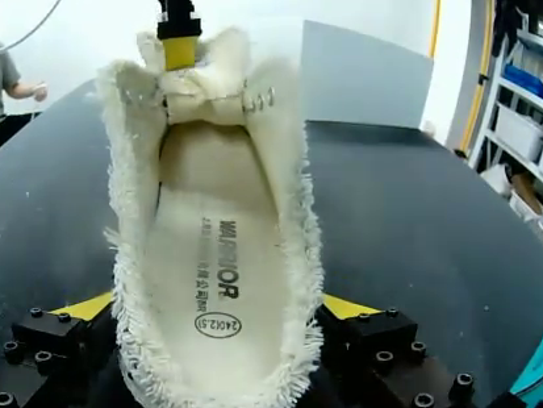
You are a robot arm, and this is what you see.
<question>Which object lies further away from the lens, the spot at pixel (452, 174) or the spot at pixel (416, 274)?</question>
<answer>spot at pixel (452, 174)</answer>
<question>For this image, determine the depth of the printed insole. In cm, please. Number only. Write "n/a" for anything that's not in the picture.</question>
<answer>11.7</answer>
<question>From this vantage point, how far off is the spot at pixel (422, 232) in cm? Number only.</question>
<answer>20.6</answer>
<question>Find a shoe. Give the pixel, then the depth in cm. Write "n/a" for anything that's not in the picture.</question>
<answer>(216, 387), 7.6 centimeters</answer>
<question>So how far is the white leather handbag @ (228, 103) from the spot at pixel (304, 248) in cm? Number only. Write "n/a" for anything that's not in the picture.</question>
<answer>n/a</answer>
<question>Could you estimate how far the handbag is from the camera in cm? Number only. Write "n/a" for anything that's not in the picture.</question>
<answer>n/a</answer>
